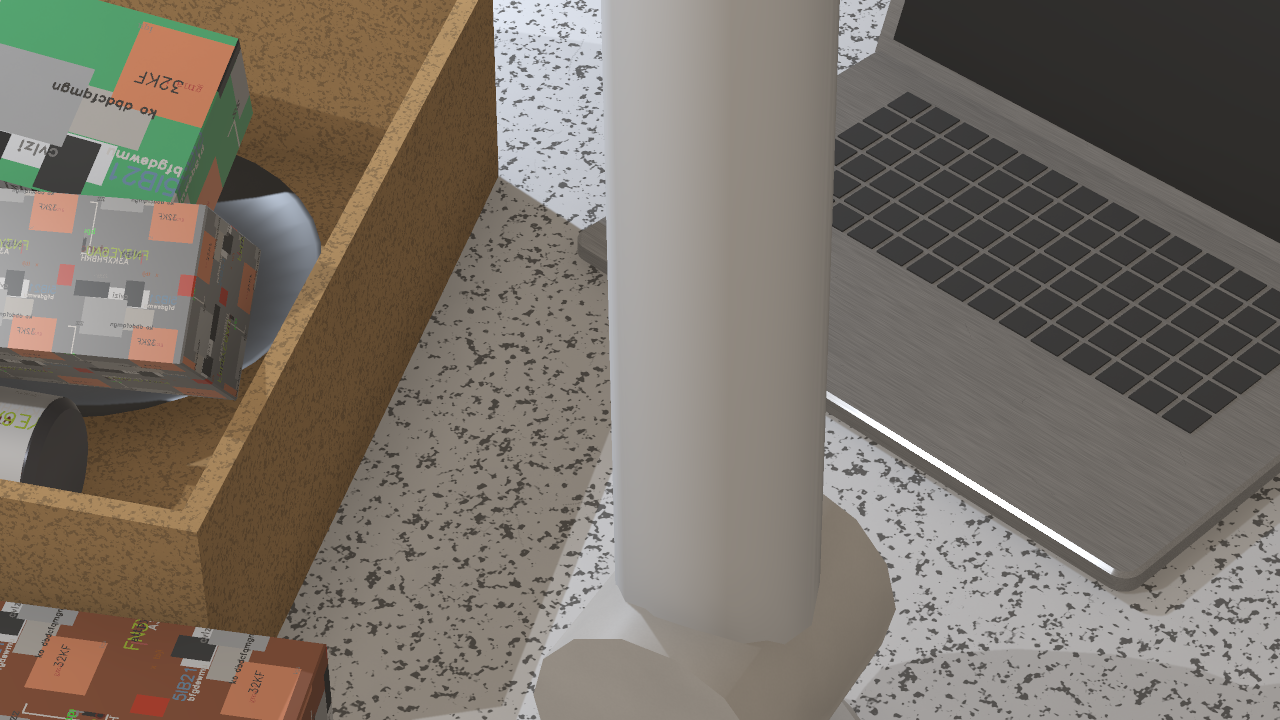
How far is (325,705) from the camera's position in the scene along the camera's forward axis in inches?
47.15

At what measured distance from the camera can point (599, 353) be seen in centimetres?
143.2

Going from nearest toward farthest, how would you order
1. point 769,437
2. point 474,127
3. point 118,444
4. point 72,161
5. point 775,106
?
1. point 775,106
2. point 769,437
3. point 72,161
4. point 118,444
5. point 474,127

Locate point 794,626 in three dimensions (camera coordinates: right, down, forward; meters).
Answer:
(0.056, 0.097, 1.108)

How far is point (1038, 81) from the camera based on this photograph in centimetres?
154.0

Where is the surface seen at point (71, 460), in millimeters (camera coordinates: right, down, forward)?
(-246, 43, 1323)

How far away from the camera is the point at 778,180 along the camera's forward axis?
97.1 cm

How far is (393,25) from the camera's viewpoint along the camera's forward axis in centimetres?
148.2

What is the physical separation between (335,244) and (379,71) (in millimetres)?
222

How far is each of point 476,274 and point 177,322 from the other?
274 millimetres

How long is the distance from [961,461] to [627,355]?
360mm

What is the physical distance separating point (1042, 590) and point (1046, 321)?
16.7 cm

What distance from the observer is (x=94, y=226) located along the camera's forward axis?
124.2cm

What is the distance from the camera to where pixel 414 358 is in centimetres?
142.9

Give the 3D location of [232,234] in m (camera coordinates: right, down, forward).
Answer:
(-0.169, -0.052, 1.265)

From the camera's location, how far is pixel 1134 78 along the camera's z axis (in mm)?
1502

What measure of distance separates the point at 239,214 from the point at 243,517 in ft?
0.999

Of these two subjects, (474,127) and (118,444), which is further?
(474,127)

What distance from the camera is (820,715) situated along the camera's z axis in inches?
44.28

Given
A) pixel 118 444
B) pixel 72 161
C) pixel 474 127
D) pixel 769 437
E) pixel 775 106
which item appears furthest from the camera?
pixel 474 127

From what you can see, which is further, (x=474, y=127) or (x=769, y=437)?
(x=474, y=127)

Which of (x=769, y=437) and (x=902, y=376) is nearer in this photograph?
(x=769, y=437)

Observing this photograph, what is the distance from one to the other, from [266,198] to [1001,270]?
1.174ft
